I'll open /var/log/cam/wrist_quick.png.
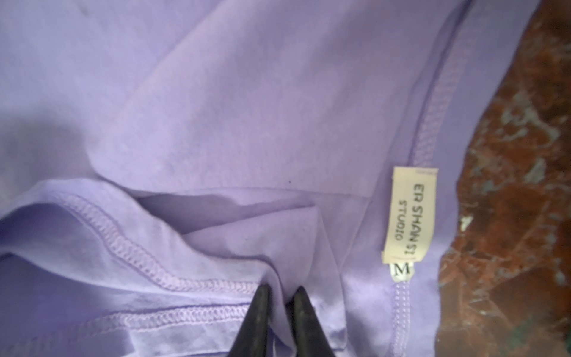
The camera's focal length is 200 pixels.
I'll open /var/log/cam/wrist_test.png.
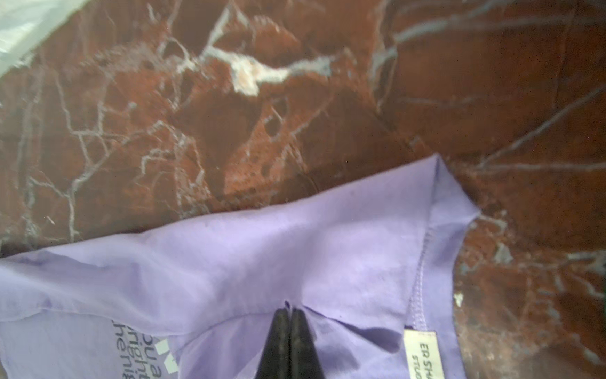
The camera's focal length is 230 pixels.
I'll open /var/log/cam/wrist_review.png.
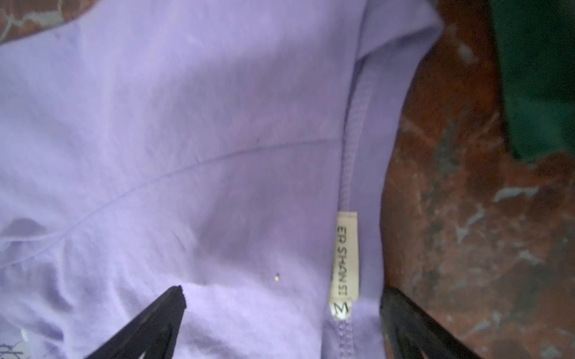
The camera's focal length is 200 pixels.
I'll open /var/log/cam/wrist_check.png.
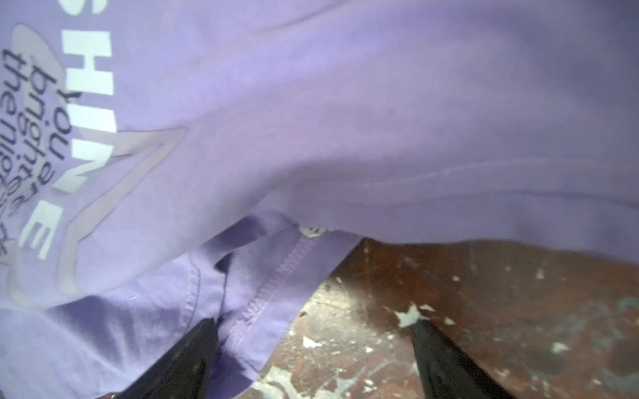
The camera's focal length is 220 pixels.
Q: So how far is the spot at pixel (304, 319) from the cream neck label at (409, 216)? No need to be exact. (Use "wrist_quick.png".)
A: They're about 0.06 m apart.
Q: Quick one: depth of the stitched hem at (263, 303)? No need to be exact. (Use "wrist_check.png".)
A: Depth: 0.11 m.
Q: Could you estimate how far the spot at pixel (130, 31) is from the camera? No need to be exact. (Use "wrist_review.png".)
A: Its depth is about 0.09 m.
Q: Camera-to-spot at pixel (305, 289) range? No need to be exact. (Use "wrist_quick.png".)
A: Its depth is about 0.09 m.
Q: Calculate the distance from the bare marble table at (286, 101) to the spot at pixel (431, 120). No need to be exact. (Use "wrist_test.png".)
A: approx 0.08 m
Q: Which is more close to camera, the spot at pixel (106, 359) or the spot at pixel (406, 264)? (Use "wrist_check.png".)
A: The spot at pixel (406, 264), I think.
